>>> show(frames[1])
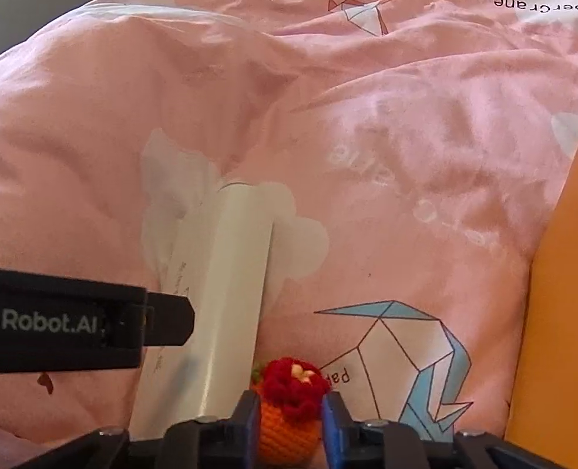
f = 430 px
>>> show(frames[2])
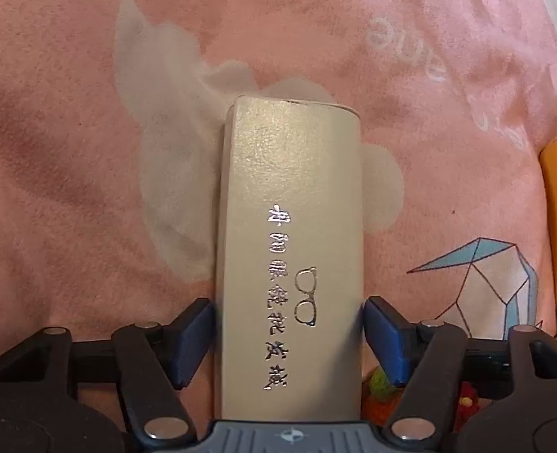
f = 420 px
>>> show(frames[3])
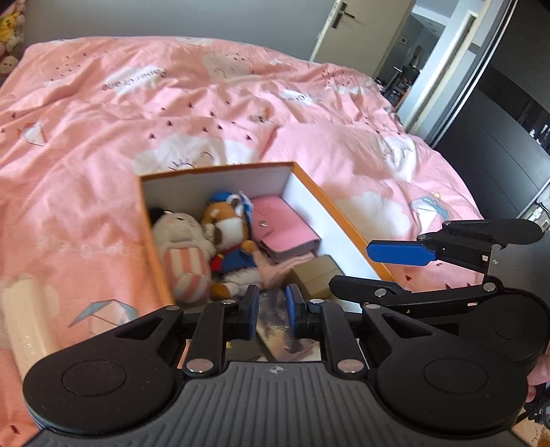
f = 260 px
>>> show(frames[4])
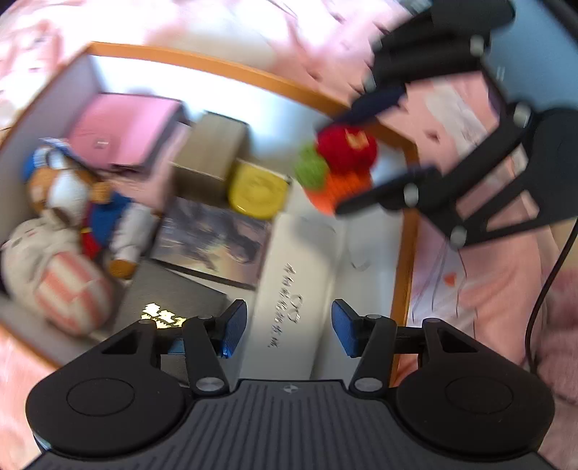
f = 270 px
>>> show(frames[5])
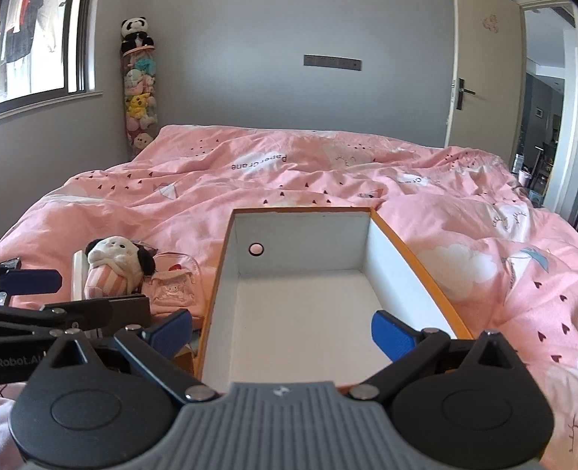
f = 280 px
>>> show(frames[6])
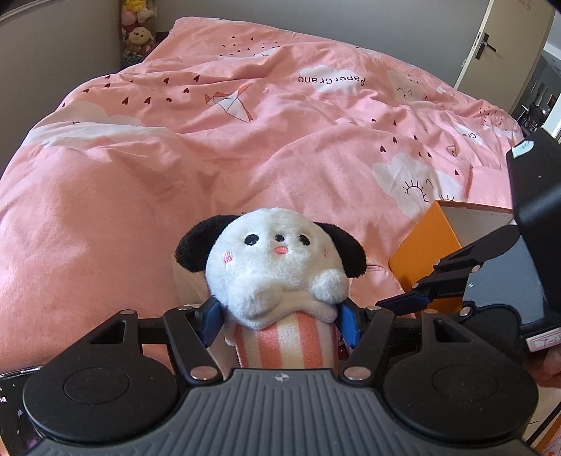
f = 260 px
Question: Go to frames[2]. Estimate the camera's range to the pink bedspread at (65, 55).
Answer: Estimated at 9.5 cm.

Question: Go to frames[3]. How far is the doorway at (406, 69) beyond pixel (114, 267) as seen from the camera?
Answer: By about 322.0 cm.

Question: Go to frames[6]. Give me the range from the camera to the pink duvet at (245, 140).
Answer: 36.1 cm or so.

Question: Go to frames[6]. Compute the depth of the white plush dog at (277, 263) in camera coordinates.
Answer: Looks like 12.1 cm.

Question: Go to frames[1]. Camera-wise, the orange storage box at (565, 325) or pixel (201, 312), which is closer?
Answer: That's the orange storage box at (565, 325).

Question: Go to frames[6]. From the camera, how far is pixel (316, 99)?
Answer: It's about 53.4 cm away.

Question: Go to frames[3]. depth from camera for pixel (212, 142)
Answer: About 45.2 cm from the camera.

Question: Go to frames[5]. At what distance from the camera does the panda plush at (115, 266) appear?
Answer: Around 30.2 cm.

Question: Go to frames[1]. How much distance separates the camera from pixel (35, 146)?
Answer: About 21.1 cm.

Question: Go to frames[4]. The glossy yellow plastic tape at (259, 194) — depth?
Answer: It's roughly 21.9 cm from the lens.

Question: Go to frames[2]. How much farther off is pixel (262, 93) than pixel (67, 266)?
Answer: Around 7.9 cm, I think.

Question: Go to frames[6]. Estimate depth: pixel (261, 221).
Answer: It's 13.2 cm away.

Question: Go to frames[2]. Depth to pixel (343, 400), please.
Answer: Roughly 13.6 cm.

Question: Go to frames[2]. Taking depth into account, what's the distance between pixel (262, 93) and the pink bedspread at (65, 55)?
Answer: The distance is about 9.9 cm.

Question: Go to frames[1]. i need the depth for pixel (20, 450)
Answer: Somewhere near 13.5 cm.

